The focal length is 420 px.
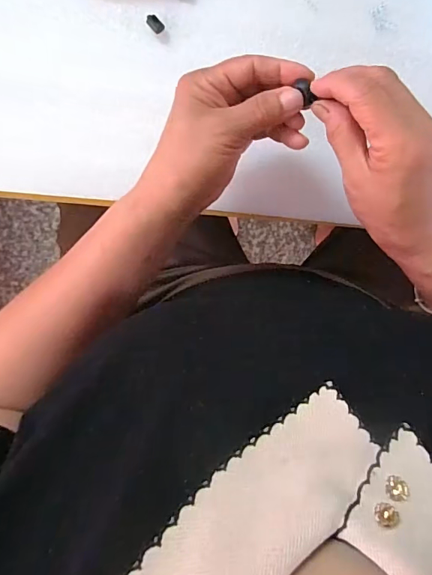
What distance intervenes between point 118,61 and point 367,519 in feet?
1.176

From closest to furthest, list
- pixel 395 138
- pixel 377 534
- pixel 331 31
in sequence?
1. pixel 377 534
2. pixel 395 138
3. pixel 331 31

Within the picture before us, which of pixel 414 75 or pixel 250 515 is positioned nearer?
pixel 250 515

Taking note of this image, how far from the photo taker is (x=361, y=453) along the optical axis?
19.0 centimetres

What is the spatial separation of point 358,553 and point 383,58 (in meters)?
0.353

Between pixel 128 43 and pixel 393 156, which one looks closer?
pixel 393 156

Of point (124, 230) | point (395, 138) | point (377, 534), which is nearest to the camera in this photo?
point (377, 534)

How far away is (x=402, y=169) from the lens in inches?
8.45

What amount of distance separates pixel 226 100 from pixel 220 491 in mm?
217

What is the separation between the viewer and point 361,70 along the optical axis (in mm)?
220

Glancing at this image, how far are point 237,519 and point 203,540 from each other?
13mm

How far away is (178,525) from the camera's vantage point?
177 mm

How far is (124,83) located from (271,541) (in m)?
0.337

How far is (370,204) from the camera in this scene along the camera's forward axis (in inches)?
9.70

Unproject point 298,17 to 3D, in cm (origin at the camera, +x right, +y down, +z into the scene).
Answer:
(7.1, -23.5, 32.4)

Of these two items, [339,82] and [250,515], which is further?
[339,82]

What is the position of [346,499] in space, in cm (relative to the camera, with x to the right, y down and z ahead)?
(5.3, 8.0, 17.4)

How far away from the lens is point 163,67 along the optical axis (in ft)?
1.130

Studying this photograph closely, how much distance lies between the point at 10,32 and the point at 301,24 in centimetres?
23.6

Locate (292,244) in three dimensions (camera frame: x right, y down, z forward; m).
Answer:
(0.167, -0.099, 0.874)

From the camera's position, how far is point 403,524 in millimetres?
168

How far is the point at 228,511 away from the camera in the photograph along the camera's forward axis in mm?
176

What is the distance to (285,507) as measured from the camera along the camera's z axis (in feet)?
0.568
